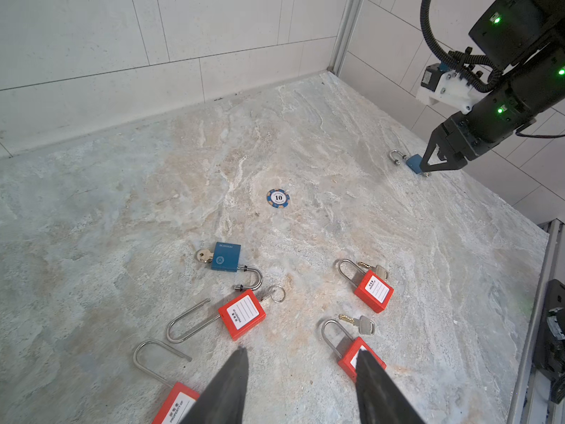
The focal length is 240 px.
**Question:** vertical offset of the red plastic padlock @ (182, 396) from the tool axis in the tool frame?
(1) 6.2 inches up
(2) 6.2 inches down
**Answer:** 2

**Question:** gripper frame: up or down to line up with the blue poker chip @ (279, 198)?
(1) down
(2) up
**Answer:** 1

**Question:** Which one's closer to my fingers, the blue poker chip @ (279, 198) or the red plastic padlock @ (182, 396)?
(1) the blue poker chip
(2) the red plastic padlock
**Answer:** 2

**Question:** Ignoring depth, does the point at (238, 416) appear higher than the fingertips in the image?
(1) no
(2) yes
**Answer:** 1

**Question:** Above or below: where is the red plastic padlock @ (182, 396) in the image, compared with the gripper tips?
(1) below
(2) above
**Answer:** 1

